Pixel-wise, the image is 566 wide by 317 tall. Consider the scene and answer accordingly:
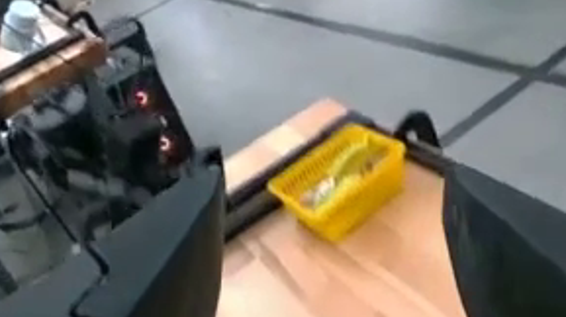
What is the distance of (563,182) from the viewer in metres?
1.98

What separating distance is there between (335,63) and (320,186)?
239.3 centimetres

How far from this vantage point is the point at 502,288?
88mm

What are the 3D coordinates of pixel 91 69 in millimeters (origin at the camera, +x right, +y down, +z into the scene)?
(-609, -285, 2001)

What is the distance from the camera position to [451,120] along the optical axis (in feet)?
7.99

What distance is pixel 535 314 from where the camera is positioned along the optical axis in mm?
79

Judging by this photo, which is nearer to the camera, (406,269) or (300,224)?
(406,269)

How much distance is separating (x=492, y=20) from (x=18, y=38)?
208.1 cm

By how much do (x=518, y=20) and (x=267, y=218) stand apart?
2396 millimetres

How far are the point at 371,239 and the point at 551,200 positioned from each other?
135.6cm

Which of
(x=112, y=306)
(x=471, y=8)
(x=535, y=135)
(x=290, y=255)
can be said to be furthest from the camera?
(x=471, y=8)

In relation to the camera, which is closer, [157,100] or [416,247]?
[416,247]

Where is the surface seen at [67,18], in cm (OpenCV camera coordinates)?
(-76.3, -49.7, 221.1)

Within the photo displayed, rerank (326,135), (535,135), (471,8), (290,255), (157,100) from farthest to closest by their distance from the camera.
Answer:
1. (471,8)
2. (157,100)
3. (535,135)
4. (326,135)
5. (290,255)

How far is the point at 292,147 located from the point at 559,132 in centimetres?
148.6

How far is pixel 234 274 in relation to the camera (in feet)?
2.67

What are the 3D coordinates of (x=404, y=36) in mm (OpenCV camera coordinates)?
(614, -621, 3172)

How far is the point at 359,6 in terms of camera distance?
12.043ft

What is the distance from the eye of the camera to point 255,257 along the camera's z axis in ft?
2.72

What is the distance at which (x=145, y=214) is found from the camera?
3.41 inches

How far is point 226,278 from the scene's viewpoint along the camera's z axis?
81.4 centimetres

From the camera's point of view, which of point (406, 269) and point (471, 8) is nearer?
point (406, 269)

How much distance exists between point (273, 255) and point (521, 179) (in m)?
1.46
